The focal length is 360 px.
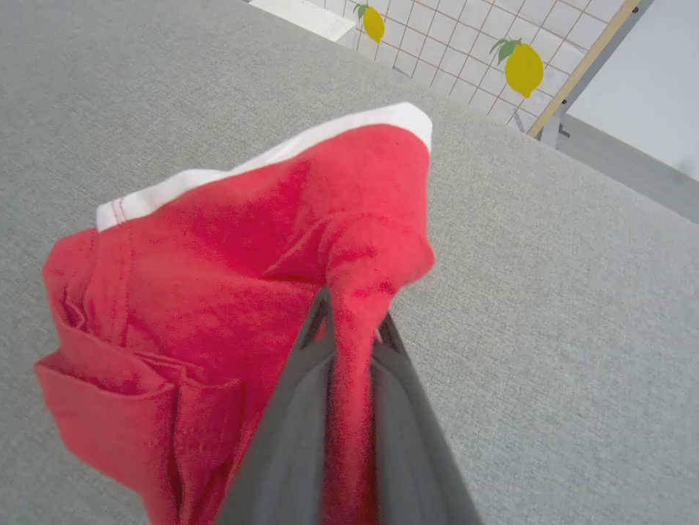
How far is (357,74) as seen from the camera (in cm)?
33.0

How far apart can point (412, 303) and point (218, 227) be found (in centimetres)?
11.7

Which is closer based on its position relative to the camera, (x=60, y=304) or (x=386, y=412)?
(x=386, y=412)

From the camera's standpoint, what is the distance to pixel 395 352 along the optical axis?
80mm

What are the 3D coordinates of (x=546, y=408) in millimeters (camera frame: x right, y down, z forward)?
(108, 80, 201)

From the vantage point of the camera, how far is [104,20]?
29.3cm

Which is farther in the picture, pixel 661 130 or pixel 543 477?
pixel 661 130

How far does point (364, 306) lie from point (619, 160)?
1092 mm

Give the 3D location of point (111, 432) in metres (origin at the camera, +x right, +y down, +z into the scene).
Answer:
(-0.087, 0.062, 0.127)

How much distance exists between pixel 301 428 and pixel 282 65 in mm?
322

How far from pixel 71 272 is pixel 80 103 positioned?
14.6 centimetres

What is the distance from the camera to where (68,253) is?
0.17m

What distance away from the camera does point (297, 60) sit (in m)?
0.32

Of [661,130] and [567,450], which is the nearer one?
[567,450]

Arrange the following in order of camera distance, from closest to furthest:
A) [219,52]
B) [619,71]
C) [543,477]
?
[543,477], [219,52], [619,71]

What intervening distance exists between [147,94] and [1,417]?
0.22 m

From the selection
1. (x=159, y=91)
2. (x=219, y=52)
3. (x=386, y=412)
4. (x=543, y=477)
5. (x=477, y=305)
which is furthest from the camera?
(x=219, y=52)

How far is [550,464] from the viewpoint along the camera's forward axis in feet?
0.61

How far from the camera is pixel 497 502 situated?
0.17m

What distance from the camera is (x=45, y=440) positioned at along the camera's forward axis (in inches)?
6.06

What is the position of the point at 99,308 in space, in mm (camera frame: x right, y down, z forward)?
(-115, 21, 161)

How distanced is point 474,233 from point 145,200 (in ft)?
0.68

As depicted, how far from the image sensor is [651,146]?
85.4 centimetres
